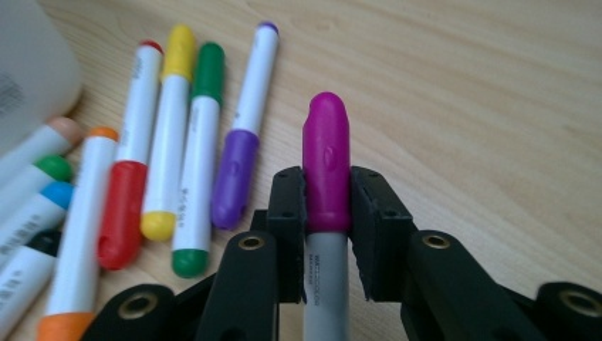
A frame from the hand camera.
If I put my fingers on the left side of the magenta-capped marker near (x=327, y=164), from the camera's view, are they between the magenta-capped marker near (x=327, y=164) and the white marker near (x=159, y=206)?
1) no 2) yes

2

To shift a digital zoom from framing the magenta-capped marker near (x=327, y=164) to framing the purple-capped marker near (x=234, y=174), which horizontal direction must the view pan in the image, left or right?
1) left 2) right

1

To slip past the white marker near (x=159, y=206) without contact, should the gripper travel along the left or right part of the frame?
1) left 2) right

2

